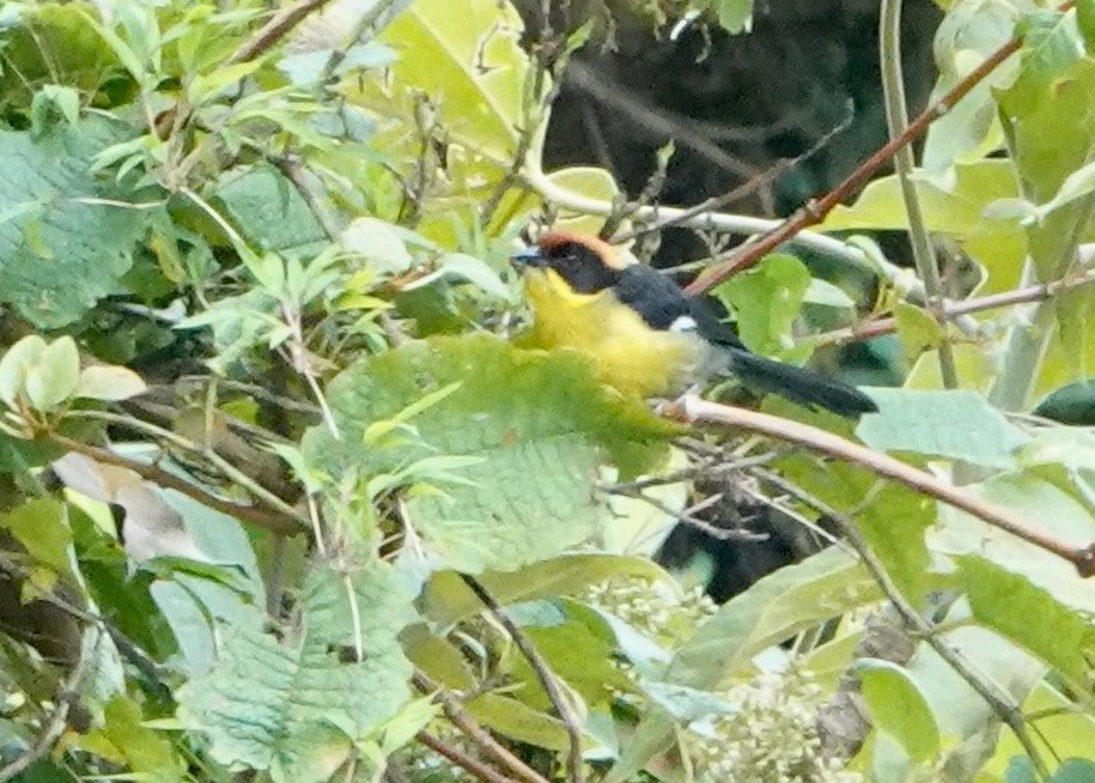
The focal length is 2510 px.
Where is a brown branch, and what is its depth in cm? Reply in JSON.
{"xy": [880, 466], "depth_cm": 88.6}
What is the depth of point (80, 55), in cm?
90.6
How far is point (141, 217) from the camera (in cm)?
87.6
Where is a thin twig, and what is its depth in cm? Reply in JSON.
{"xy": [916, 620], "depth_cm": 98.9}
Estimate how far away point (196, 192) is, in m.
0.892
